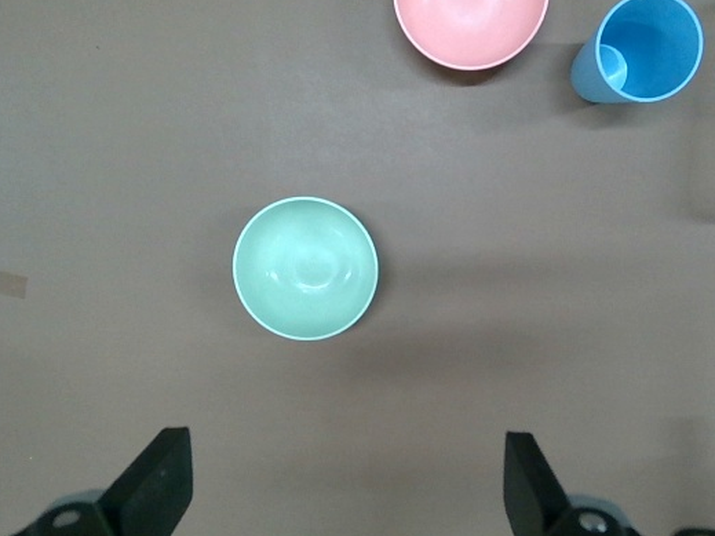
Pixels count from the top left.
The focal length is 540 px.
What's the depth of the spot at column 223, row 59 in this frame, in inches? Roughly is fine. Looks like 21 in.
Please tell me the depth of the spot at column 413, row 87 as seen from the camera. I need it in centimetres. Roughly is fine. The depth is 51 cm.
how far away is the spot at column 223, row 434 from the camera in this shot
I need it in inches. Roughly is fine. 23 in.
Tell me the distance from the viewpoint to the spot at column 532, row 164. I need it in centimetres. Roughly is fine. Close to 51 cm.
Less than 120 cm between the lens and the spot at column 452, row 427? yep
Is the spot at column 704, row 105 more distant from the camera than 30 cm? yep
